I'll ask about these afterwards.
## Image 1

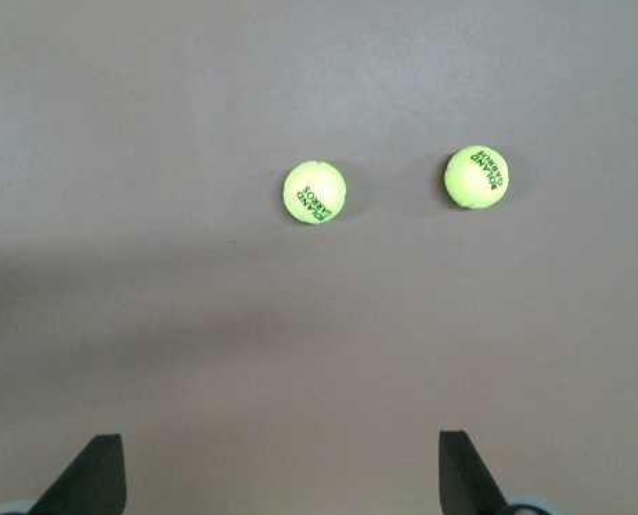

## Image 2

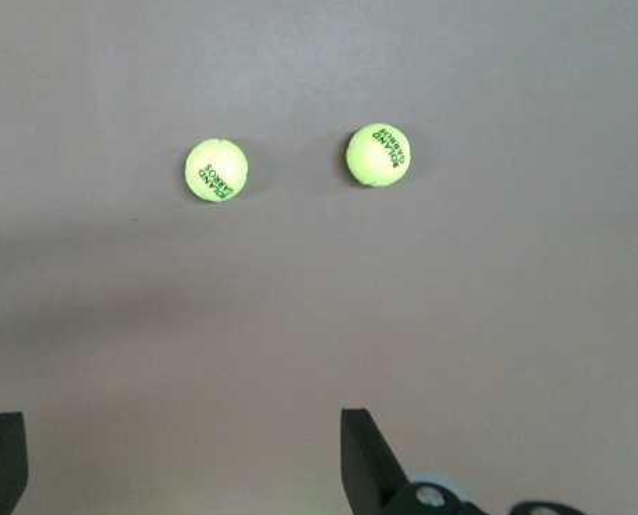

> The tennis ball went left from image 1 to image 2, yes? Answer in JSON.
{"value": "yes"}
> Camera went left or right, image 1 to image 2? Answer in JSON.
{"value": "right"}
